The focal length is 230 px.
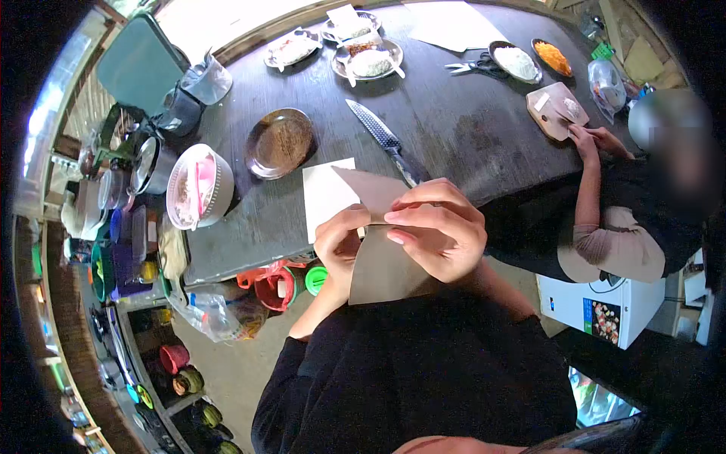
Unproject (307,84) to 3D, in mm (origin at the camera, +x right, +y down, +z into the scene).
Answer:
(-164, -418, 528)

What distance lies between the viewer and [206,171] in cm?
46.6

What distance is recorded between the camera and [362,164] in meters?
0.490

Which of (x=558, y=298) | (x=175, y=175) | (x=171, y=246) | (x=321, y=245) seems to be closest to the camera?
(x=321, y=245)

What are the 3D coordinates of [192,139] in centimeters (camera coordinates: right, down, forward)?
(-57.3, -31.7, 55.3)

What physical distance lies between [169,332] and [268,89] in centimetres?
240.2

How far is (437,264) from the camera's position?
0.687 feet

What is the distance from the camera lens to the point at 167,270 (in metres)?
0.525

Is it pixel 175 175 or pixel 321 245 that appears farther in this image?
pixel 175 175

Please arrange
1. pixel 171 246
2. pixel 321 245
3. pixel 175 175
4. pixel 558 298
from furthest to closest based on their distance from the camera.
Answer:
pixel 558 298, pixel 171 246, pixel 175 175, pixel 321 245

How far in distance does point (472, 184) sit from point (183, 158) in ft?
2.371

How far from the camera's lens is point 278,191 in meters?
0.514

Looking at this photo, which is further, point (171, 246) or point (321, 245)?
point (171, 246)

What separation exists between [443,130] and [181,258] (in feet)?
2.553

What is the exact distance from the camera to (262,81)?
54.7 cm

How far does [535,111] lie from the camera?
17.04 inches

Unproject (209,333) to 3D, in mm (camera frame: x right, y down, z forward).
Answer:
(-808, 500, 911)

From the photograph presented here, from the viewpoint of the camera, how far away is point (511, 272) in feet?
4.306

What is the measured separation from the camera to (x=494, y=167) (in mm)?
452

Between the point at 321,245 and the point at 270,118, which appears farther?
the point at 270,118

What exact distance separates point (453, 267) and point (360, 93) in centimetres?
49.9

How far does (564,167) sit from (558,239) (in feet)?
0.867

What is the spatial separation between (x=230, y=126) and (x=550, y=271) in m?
1.174
